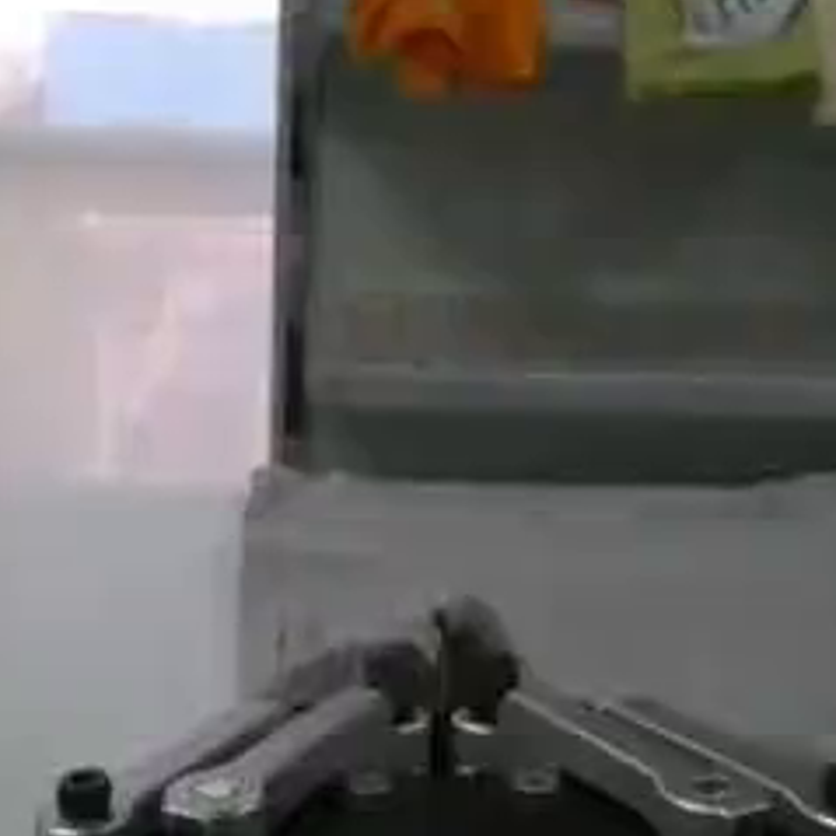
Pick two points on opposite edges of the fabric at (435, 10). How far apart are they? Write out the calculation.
Actual span ~ 18.2 cm
Edge pixels: (351, 10), (543, 10)
Span in pixels = 543 - 351 = 192 px
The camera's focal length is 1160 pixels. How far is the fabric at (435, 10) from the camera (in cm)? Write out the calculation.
Depth = focal length * actual span / span in pixels = 1160 * 18.2 / 192 = 110.0 cm
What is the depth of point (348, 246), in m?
1.503
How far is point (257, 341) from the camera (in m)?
1.731
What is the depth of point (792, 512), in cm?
61.1
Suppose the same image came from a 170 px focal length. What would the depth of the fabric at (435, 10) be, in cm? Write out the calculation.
Depth = focal length * actual span / span in pixels = 170 * 18.2 / 192 = 16.1 cm
